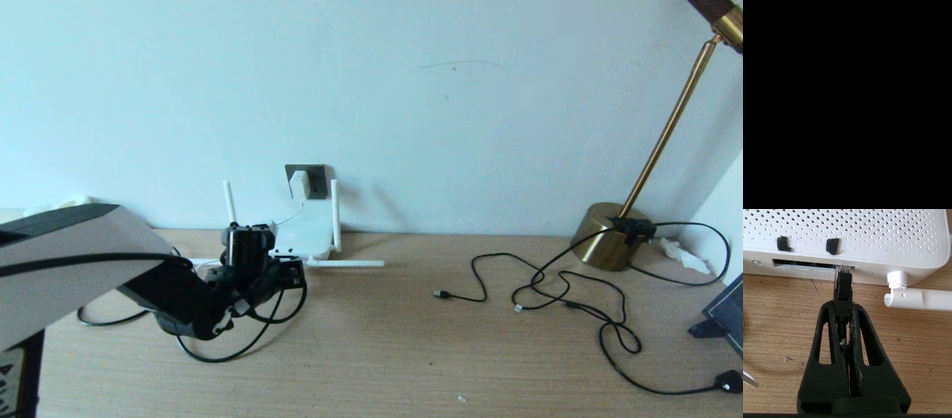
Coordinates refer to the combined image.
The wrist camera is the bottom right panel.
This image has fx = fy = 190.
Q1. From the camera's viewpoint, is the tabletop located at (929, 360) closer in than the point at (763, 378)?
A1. no

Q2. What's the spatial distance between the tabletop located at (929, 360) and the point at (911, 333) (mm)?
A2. 25 millimetres

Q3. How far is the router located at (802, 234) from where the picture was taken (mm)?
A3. 118 millimetres

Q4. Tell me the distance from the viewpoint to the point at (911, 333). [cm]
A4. 15.9 centimetres

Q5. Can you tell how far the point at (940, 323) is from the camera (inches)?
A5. 6.6 inches

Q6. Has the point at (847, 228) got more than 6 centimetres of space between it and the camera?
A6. yes

